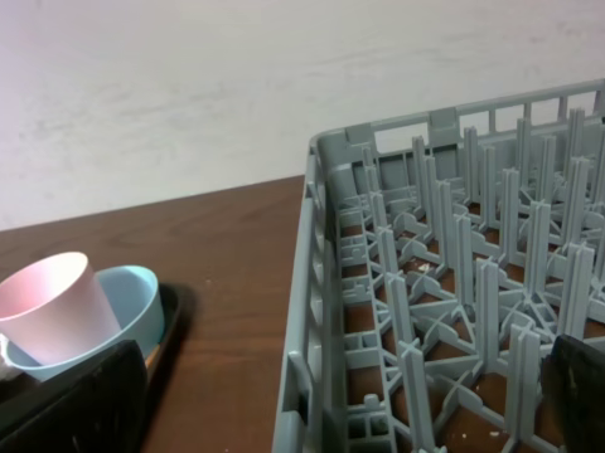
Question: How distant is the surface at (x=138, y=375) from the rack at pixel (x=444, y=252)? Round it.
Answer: 12 in

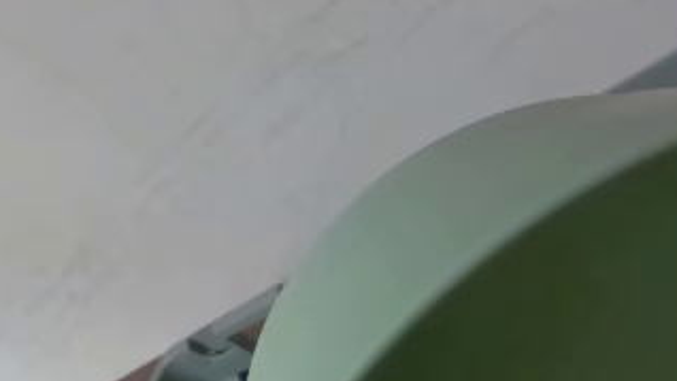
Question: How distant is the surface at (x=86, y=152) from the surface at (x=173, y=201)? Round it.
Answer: 3 in

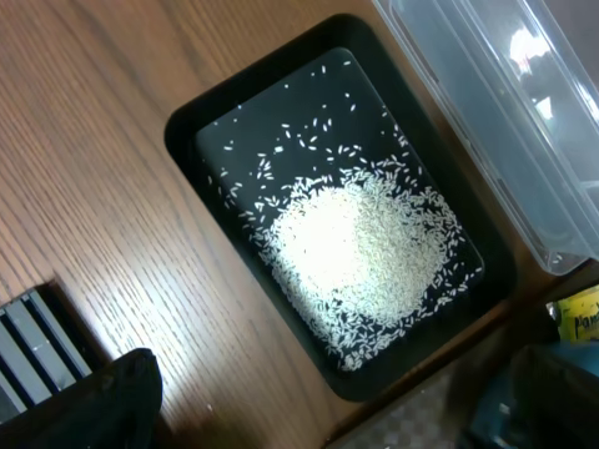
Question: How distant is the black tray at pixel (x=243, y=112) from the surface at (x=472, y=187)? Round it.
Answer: 8 in

